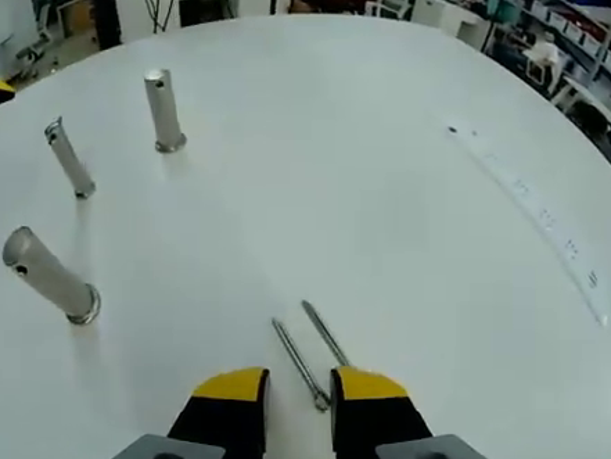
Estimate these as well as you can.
[INFO] depth of the point at (528,308): 16.1 centimeters
[INFO] the point at (148,15) z distance from camera: 128.2 centimeters
[INFO] camera range to the point at (456,22): 232.5 centimeters
[INFO] estimated 3D distance, the point at (71,139) to the held cotter pin at (298,361): 28.6 centimeters
[INFO] the held cotter pin at (298,361) depth (from camera): 13.0 centimeters
[INFO] closer: the point at (71,139) or the point at (139,380): the point at (139,380)
